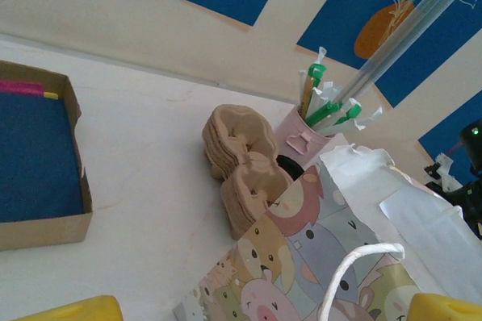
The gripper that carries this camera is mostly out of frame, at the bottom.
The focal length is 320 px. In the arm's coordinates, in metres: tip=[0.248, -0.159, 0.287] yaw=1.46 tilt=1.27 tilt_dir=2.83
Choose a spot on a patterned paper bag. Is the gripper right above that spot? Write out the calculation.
Patterned paper bag: at (248, 318)
Spot straight below the gripper: below the picture
Error right in the picture ≈ 0.075 m
Error up in the picture ≈ 0.062 m
Picture right, in the arm's axes = (cos(yaw), sin(yaw)) = (cos(1.46), sin(1.46)) = (0.111, 0.994)
Picture up, in the arm's axes = (-sin(yaw), cos(yaw)) = (-0.994, 0.111)
Move = error right × picture right + error up × picture up = 0.075 × (0.111, 0.994) + 0.062 × (-0.994, 0.111) = (-0.053, 0.081) m
New position = tip + move = (0.248, -0.159) + (-0.053, 0.081) = (0.195, -0.078) m
Length of the move = √((-0.053)² + 0.081²) = 0.097 m
Lined up (within 0.02 m)? 0.097 ≥ 0.02, so no
